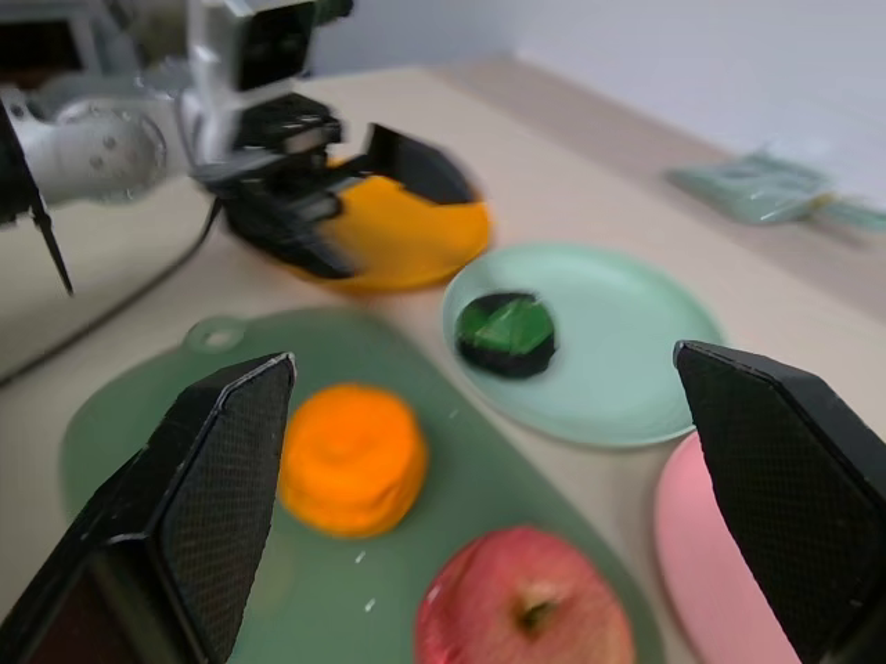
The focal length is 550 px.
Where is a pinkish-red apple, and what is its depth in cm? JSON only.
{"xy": [518, 598], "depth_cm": 19.4}
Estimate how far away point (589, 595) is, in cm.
19.7
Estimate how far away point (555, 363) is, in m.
0.37
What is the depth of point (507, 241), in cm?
48.1
